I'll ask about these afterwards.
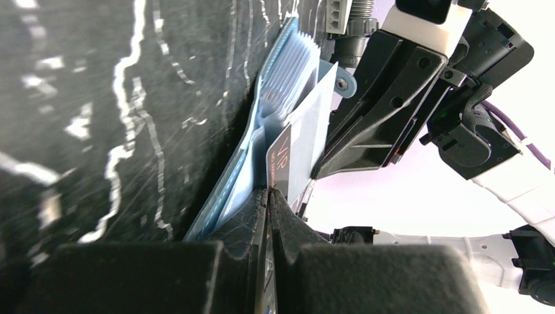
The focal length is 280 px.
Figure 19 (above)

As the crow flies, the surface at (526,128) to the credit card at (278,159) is 72.5 cm.
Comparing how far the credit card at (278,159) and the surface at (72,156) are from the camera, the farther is the credit card at (278,159).
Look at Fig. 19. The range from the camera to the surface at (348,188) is 77.8 cm.
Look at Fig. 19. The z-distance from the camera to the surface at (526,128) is 60.5 cm.
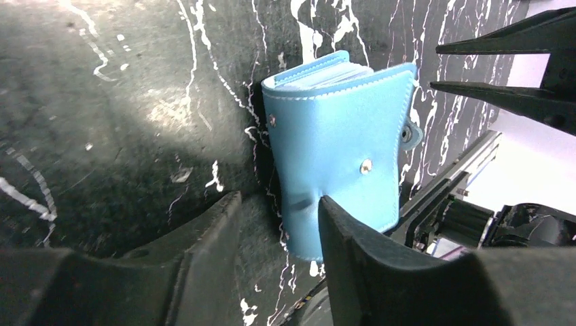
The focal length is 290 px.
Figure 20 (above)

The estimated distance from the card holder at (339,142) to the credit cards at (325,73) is 3.9 cm.
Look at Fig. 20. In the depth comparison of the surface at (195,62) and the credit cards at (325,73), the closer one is the surface at (195,62).
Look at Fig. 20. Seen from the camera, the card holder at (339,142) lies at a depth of 14.2 cm.
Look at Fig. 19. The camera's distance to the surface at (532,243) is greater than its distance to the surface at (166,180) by 31.1 cm.
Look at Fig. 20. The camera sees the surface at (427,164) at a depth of 34.7 cm.
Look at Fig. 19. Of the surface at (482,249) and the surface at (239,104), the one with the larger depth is the surface at (482,249).
